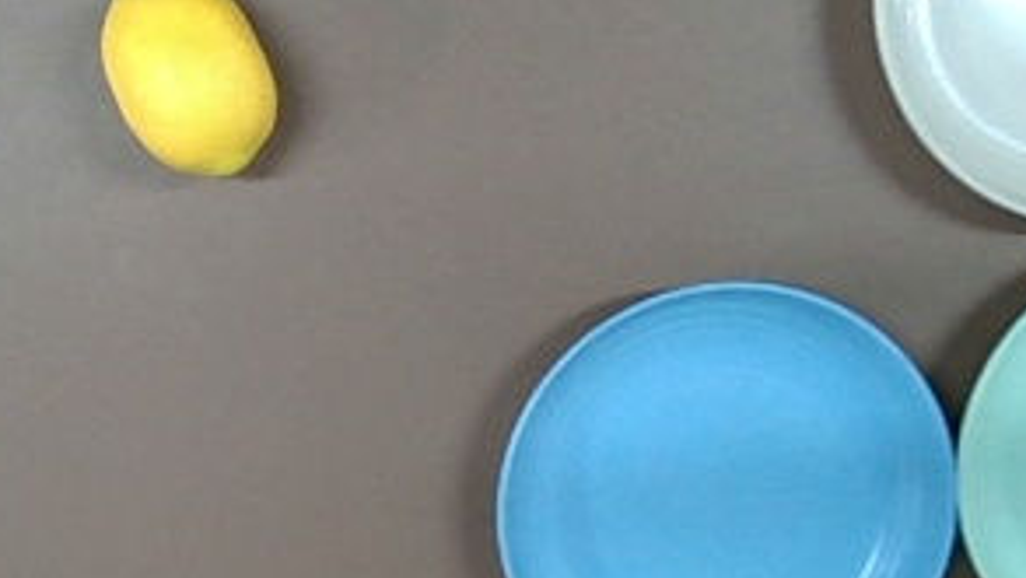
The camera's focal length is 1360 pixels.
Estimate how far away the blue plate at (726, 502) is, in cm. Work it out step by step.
Actual size ≈ 20.0 cm
Edge pixels: (495, 506), (954, 506)
Apparent size = 954 - 495 = 459 px
Distance = focal length * actual size / apparent size = 1360 * 20.0 / 459 = 59.3 cm
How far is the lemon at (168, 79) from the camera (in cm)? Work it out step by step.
Actual size ≈ 6.2 cm
Edge pixels: (117, 102), (262, 40)
Apparent size = sqrt((262 - 117)^2 + (102 - 40)^2) = 158 px
Distance = focal length * actual size / apparent size = 1360 * 6.2 / 158 = 53.4 cm
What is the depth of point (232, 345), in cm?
60.3
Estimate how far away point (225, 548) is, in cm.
61.7
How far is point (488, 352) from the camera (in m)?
0.60
